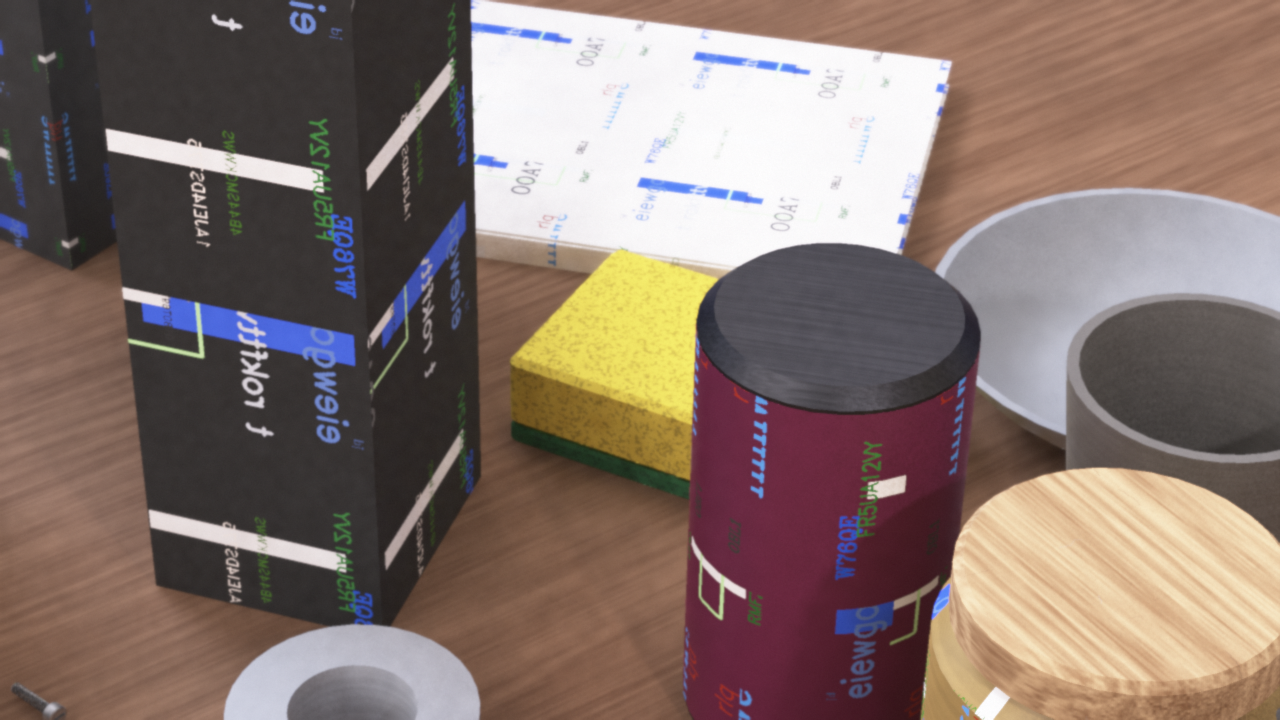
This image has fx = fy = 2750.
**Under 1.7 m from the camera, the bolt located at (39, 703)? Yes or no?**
yes

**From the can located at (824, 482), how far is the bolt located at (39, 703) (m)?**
0.215

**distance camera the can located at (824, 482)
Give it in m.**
0.622

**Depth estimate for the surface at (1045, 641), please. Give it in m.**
0.547

